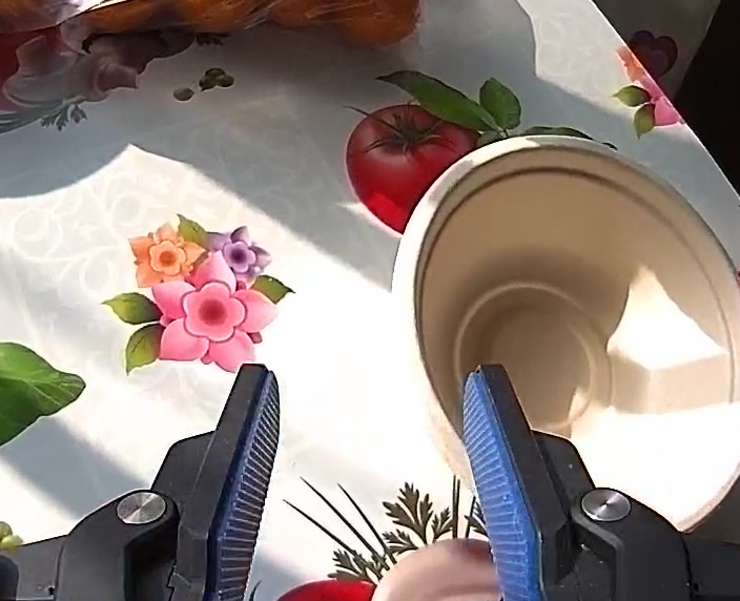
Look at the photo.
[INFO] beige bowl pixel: (592, 314)
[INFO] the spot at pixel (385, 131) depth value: 256 millimeters.
